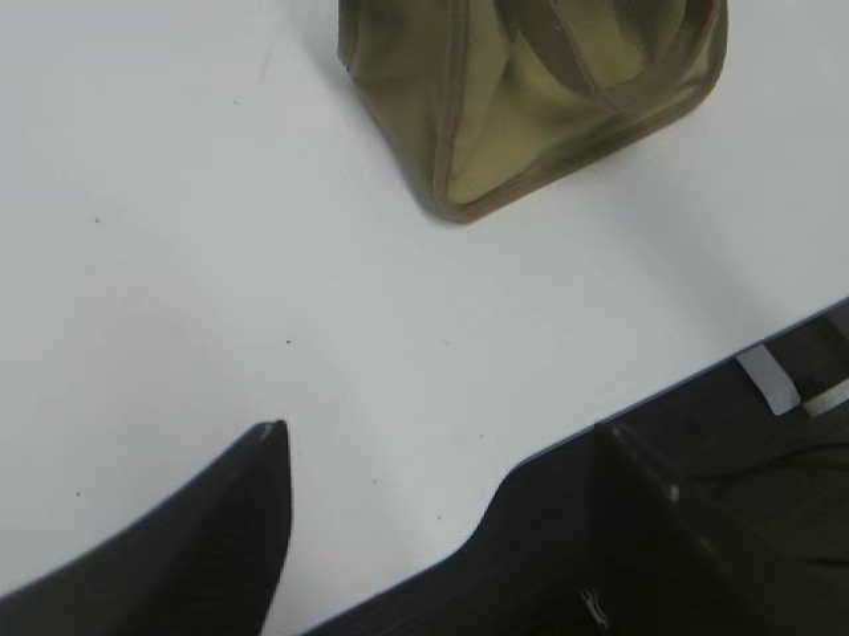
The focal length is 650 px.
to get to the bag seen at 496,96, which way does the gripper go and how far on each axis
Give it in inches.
right 1.1 / up 2.2 / forward 8.8

